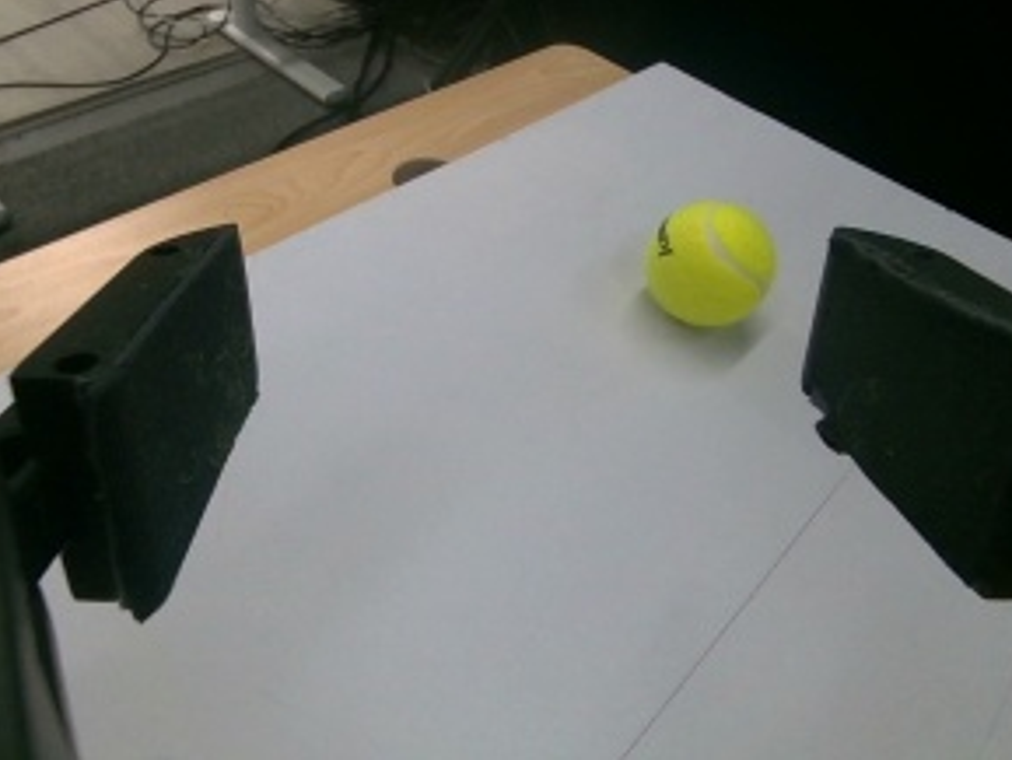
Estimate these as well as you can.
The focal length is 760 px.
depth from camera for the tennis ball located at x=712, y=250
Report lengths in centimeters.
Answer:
37.7
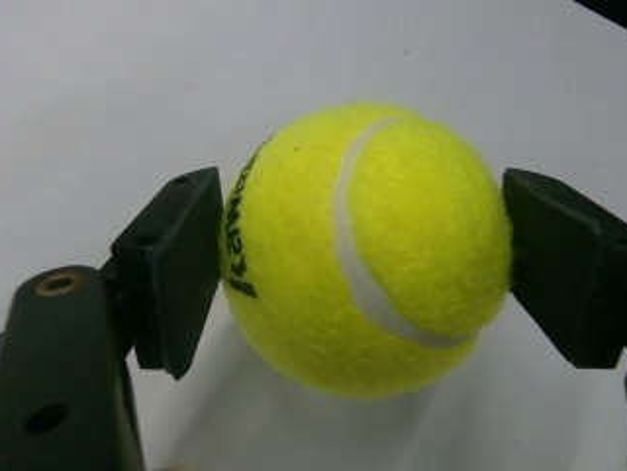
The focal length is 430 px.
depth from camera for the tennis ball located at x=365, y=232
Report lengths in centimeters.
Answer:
8.1
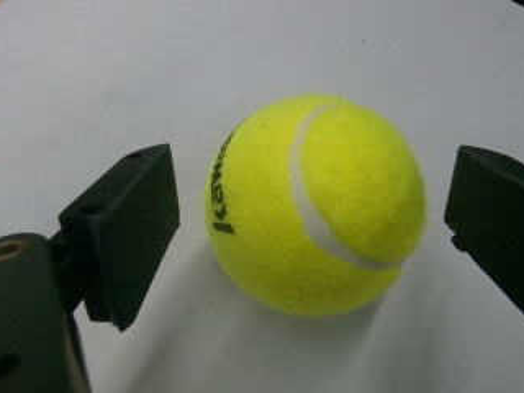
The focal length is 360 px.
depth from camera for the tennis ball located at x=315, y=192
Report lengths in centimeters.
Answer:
8.2
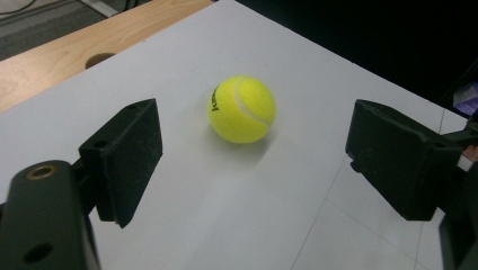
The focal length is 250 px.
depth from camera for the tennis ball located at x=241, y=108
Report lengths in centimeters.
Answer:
21.4
